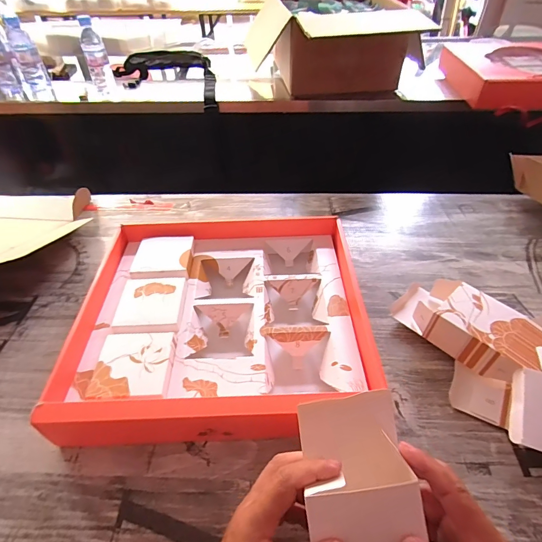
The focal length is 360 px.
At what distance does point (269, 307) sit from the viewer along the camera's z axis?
517 millimetres

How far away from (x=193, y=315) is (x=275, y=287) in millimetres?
129

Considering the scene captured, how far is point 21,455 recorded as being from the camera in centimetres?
40.7

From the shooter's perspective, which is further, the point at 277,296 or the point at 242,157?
the point at 242,157

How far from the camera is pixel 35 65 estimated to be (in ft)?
3.435

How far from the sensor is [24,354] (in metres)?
0.511

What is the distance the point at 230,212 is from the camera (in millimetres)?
745

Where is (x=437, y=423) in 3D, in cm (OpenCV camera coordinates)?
(19.6, 17.9, 42.6)

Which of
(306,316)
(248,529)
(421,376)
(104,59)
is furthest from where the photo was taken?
(104,59)

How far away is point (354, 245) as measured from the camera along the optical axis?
2.147 feet

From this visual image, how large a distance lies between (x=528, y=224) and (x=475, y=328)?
382mm

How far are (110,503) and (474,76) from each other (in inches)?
44.80

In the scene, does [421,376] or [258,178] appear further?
[258,178]

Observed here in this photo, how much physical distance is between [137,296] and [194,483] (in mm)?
251

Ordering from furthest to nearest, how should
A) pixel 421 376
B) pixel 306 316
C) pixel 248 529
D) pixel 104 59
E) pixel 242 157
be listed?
1. pixel 242 157
2. pixel 104 59
3. pixel 306 316
4. pixel 421 376
5. pixel 248 529

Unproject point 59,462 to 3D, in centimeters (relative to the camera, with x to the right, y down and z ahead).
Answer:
(-23.6, 21.4, 40.2)

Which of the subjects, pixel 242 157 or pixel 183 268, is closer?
pixel 183 268

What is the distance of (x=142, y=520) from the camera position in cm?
36.2

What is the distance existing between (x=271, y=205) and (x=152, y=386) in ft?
1.509

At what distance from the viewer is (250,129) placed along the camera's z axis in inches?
80.17

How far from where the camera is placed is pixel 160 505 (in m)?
0.371

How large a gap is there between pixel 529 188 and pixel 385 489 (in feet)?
2.175

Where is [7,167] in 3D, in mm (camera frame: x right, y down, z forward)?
(-1392, -545, 1910)
